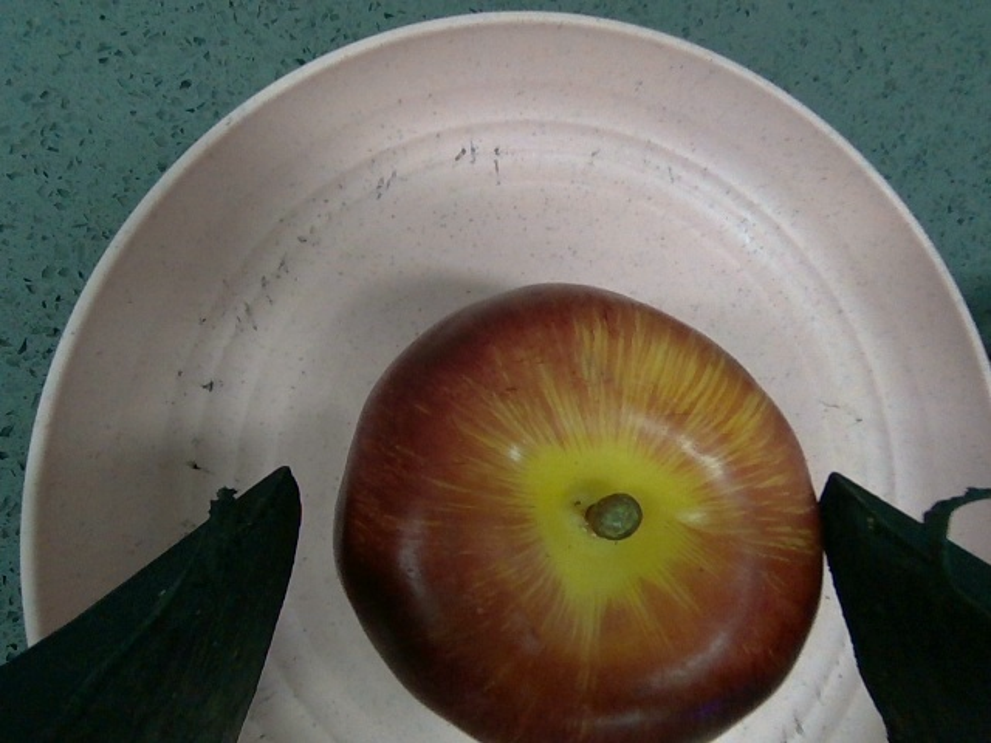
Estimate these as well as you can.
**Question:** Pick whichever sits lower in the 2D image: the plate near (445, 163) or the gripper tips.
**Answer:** the gripper tips

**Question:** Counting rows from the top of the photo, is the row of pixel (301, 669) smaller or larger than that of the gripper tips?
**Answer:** larger

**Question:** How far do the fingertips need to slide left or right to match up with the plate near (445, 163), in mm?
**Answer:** 22 left

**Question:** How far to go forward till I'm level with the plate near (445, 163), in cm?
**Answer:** 8.1

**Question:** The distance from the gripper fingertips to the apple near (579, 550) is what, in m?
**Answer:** 0.021

